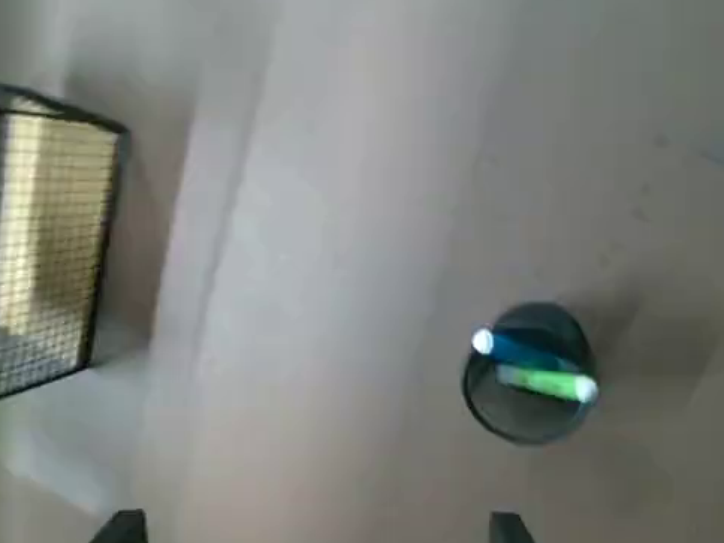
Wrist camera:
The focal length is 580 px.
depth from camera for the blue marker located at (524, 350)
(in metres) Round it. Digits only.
0.40
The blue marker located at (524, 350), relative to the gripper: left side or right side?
right
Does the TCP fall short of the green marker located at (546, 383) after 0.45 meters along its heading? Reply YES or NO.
NO.
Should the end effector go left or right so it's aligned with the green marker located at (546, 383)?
right
